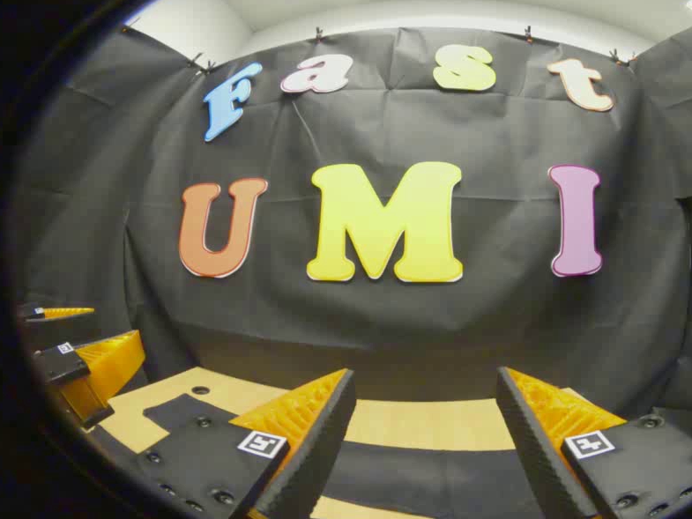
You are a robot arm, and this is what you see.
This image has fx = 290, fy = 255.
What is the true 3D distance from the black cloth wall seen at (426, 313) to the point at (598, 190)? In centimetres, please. Approx. 54.9 cm.
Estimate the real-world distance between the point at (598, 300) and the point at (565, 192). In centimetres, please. Approx. 31.3 cm.
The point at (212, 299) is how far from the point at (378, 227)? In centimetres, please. Approx. 47.2 cm.
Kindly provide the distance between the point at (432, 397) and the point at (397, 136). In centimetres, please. Approx. 70.9 cm.
